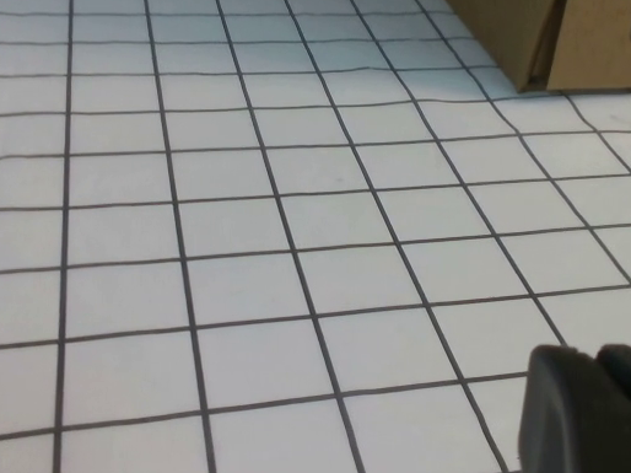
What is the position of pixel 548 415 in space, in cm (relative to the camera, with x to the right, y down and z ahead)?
(3.2, 2.4, 10.2)

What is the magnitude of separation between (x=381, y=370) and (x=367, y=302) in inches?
1.34

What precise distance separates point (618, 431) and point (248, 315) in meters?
0.207

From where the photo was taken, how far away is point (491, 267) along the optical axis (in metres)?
0.319

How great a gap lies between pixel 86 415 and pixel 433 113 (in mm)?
250

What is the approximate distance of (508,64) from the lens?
0.445 metres

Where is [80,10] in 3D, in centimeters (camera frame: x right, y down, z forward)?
(-14.5, -13.9, 46.3)

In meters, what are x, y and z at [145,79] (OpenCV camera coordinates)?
(-0.093, -0.086, 0.409)

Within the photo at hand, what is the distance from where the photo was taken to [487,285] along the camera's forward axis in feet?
1.018

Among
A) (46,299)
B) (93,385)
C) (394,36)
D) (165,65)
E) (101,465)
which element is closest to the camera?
(101,465)

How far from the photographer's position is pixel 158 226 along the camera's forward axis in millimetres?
319

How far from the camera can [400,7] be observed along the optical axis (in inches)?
20.06

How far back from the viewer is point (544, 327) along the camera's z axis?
11.61 inches

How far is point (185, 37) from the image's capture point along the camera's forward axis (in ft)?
1.475

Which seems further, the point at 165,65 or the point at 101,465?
the point at 165,65

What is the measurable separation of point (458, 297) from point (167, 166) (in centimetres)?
14.8

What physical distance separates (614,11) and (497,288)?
19.1cm

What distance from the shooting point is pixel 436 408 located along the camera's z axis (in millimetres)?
260

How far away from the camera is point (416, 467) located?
0.242m

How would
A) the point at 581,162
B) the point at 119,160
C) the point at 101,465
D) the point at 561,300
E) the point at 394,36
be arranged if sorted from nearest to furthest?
the point at 101,465 < the point at 561,300 < the point at 119,160 < the point at 581,162 < the point at 394,36

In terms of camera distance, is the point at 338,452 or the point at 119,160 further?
the point at 119,160

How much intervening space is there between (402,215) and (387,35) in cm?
18.1

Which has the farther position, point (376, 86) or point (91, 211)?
point (376, 86)
